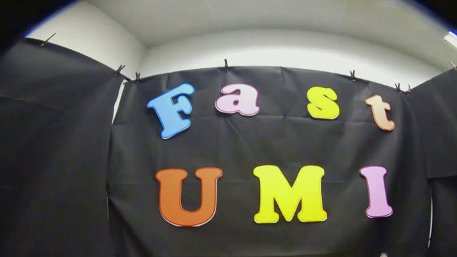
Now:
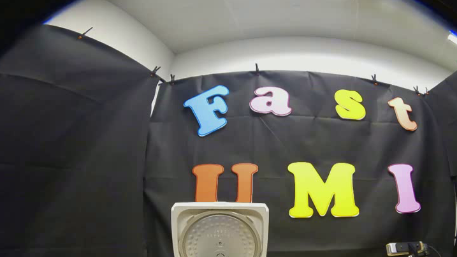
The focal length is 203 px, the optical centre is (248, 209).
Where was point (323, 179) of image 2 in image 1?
[290, 183]
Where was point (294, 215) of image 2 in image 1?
[259, 221]
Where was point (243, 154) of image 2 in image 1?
[207, 157]
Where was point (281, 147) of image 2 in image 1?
[247, 149]
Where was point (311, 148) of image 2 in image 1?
[278, 150]
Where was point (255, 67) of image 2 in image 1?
[225, 63]
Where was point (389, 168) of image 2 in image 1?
[361, 170]
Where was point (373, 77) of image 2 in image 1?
[351, 73]
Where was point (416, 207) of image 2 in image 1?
[388, 211]
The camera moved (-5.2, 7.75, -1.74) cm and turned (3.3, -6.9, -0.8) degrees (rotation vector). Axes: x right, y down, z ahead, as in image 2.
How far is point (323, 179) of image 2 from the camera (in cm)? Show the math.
Match in image 1: (290, 183)
Lens distortion: too large to triangulate
Estimated depth: about 85.6 cm
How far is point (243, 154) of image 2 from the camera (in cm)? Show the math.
Match in image 1: (207, 157)
Lens distortion: too large to triangulate
Estimated depth: about 90.5 cm
